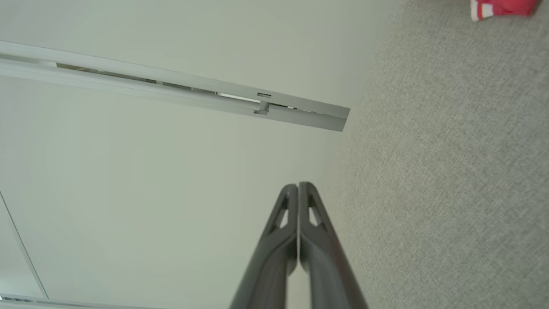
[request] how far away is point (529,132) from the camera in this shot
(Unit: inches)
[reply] 5.4 inches
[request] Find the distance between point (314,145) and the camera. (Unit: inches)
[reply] 32.3 inches
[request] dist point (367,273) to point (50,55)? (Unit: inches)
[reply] 33.1 inches
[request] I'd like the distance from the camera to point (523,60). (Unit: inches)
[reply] 5.8 inches
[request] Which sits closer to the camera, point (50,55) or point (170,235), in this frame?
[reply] point (50,55)
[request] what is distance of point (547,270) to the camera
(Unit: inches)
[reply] 4.6 inches
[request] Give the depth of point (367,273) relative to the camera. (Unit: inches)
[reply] 10.4 inches
